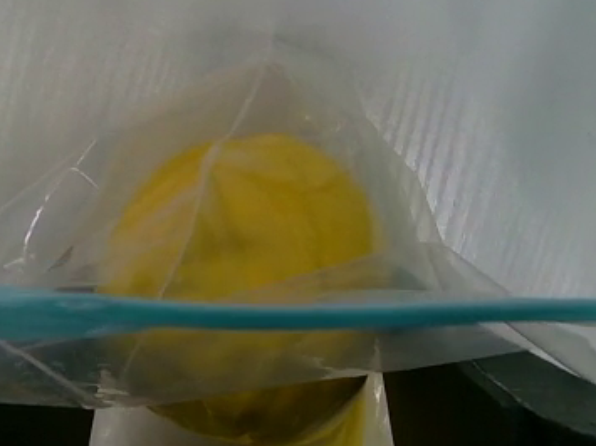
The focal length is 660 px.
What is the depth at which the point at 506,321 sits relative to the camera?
0.571ft

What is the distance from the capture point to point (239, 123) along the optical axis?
159 mm

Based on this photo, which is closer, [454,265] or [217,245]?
[217,245]

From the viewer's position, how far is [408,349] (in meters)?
0.124

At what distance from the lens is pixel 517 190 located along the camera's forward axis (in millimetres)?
172

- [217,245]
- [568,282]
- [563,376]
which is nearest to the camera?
[563,376]

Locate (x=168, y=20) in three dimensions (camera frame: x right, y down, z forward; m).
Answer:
(-0.031, -0.048, 0.154)

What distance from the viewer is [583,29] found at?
16.5 cm

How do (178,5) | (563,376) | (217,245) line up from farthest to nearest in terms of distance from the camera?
(178,5)
(217,245)
(563,376)

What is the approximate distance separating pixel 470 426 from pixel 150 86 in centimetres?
10.7

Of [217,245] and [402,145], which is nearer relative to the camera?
[217,245]

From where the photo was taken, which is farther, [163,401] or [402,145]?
[402,145]

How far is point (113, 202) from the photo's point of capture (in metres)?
0.159

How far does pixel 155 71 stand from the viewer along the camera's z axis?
0.156 m

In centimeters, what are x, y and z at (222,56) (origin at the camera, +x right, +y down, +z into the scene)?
(-1.8, -4.0, 15.7)

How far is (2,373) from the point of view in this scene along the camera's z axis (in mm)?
85

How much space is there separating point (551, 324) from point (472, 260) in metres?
0.028

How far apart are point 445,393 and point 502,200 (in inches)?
3.26

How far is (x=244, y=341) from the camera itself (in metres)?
0.115

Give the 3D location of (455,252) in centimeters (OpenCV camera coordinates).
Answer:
(4.1, 0.7, 17.3)

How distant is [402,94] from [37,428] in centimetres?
11.2

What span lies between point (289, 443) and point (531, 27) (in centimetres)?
11.4

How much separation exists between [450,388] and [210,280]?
0.043m
